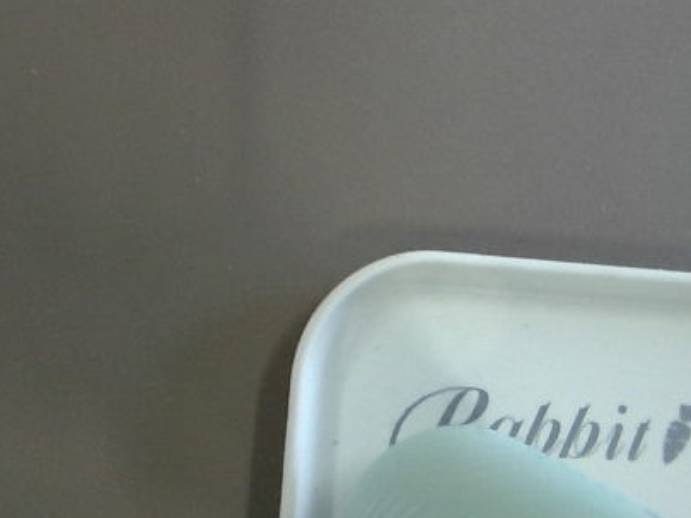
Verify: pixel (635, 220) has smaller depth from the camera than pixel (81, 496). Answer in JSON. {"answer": false}
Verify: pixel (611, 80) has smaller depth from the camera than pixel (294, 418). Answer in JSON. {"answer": false}
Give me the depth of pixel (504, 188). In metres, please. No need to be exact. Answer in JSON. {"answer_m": 0.22}
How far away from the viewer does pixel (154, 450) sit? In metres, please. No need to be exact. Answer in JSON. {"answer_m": 0.20}
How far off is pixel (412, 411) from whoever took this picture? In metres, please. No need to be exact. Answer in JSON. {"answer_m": 0.21}
